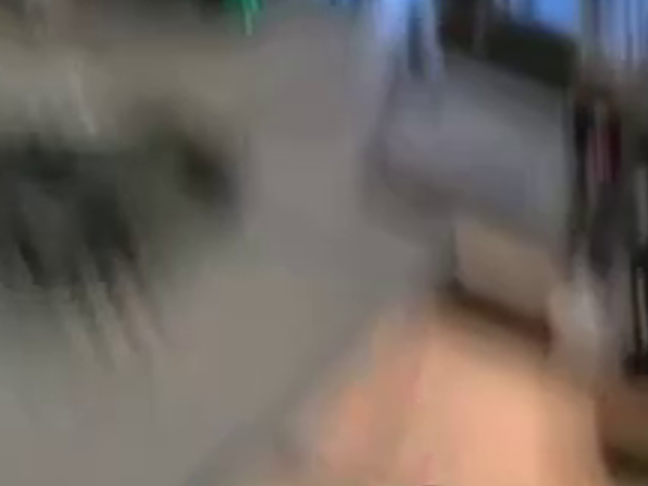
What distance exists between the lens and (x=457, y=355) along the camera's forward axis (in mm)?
649

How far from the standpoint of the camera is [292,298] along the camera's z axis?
34.5 centimetres

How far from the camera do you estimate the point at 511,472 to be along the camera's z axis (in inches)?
21.33

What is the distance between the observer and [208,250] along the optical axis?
14.36 inches

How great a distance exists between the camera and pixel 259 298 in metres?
0.339

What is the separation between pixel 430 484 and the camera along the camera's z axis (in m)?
0.515

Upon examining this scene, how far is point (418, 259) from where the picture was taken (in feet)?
1.331
